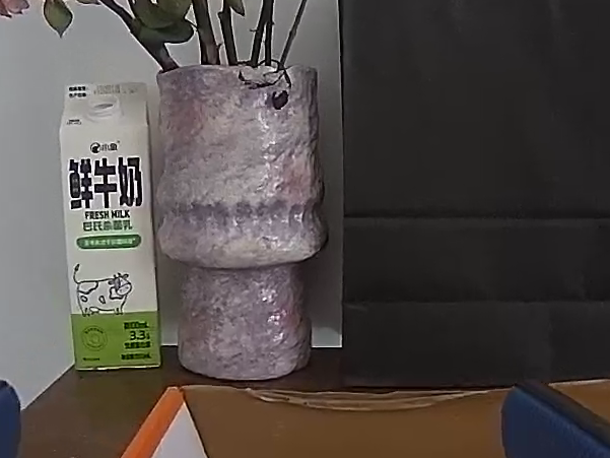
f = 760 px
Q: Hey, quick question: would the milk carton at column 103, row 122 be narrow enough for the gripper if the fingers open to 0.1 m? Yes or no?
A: Yes
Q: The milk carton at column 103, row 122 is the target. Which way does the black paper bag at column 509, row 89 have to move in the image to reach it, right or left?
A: Left
